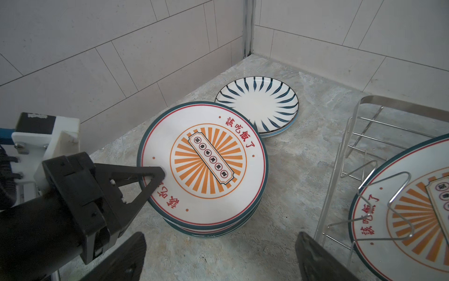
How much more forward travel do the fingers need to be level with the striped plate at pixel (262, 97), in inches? Approx. 14.4 inches
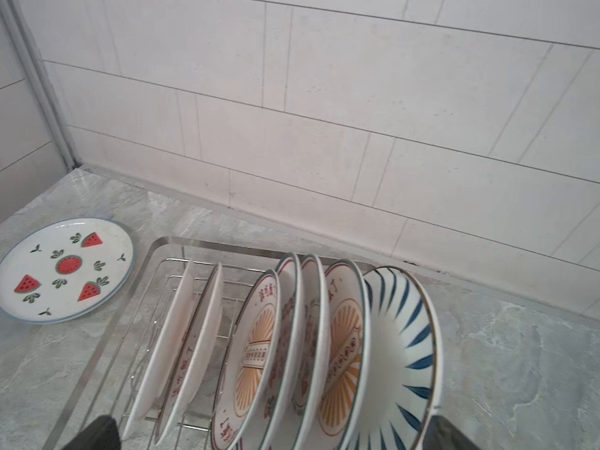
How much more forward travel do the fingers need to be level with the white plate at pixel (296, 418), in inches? Approx. 4.0 inches
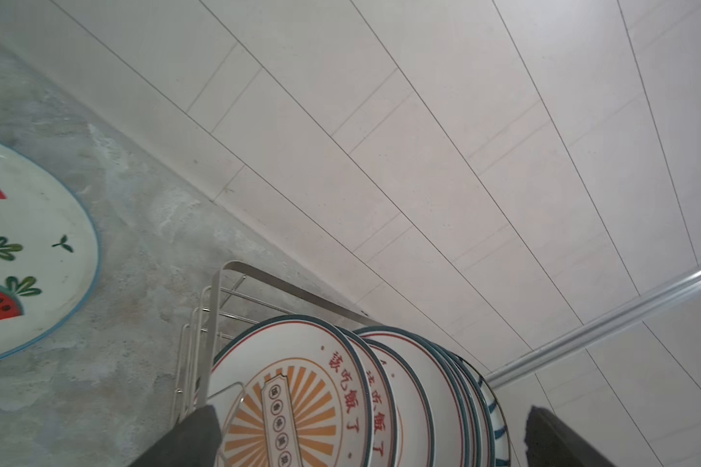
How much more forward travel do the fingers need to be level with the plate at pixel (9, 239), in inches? Approx. 7.2 inches
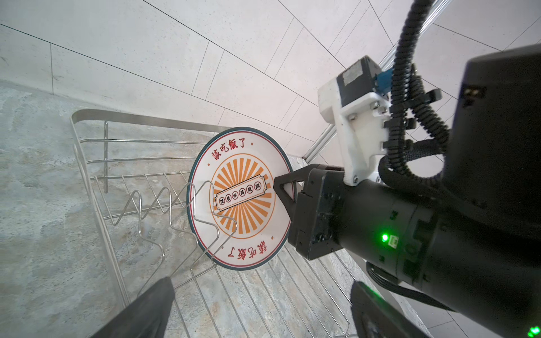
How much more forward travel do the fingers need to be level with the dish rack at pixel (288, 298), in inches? Approx. 5.6 inches
